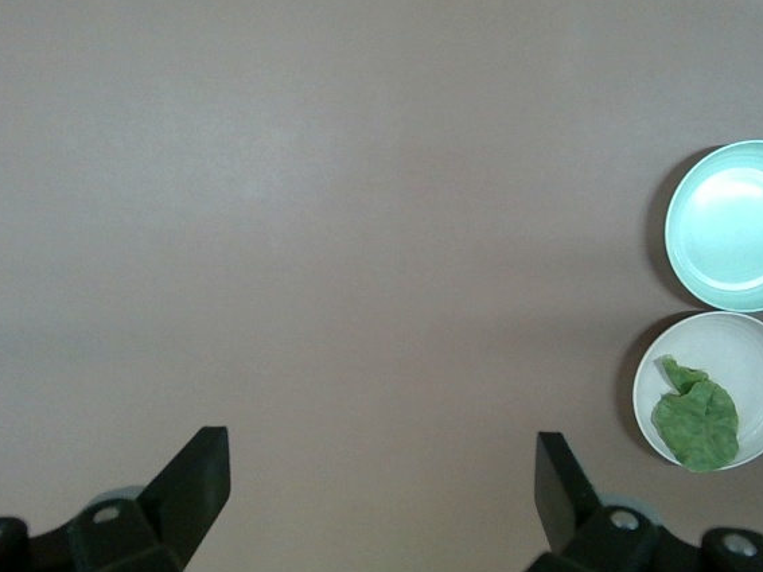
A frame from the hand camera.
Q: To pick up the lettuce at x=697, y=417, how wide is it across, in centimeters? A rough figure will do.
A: ~10 centimeters
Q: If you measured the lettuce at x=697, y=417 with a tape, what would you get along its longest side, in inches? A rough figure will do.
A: ~6 inches
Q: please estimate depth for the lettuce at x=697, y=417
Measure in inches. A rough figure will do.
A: ~25 inches
